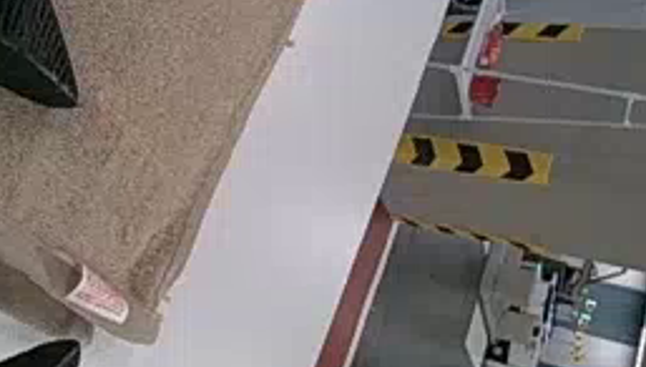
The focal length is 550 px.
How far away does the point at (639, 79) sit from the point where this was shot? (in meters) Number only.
2.16
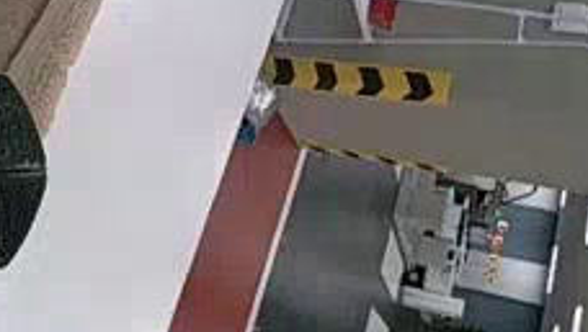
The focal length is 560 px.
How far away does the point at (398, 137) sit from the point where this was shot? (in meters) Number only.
2.63
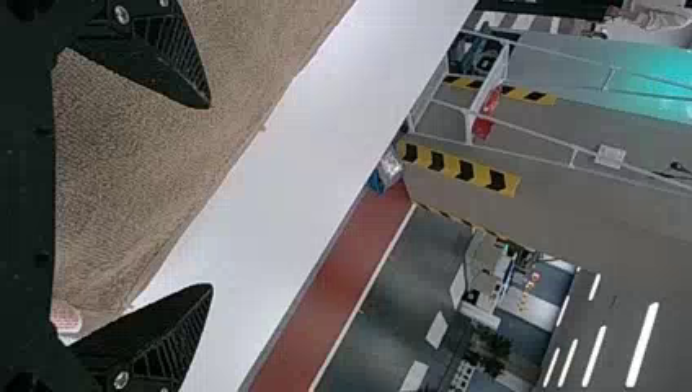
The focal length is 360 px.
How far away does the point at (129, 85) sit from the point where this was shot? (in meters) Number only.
0.18
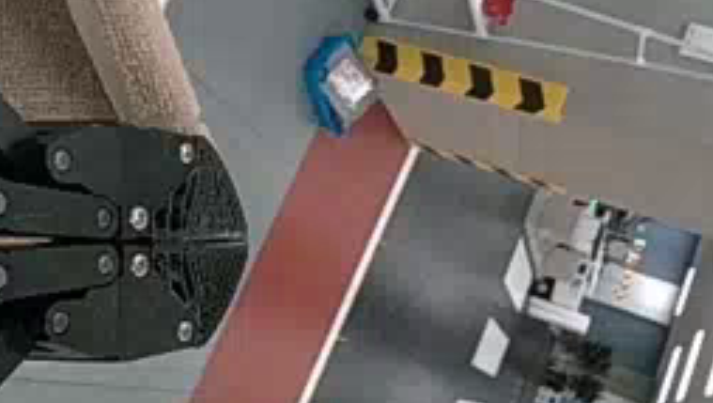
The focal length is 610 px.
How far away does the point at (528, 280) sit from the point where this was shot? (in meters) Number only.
7.99
